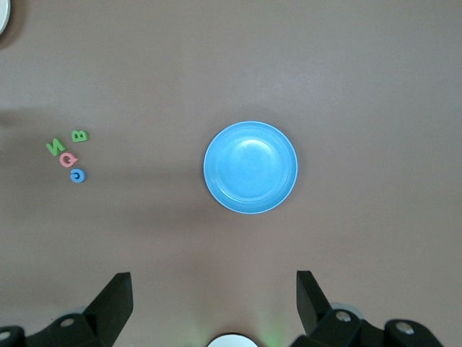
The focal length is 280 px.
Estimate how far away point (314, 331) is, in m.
0.099
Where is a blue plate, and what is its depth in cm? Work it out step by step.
Location: (250, 166)
Opposite edges: (203, 167), (297, 167)
Size in the image = 297 − 203 = 94 px
True size ≈ 19.7 cm
Distance from the camera = focal length × true size ÷ size in the image = 280 × 19.7 ÷ 94 = 58.7 cm
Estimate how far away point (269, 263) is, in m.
0.652
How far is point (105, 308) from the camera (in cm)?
11.6
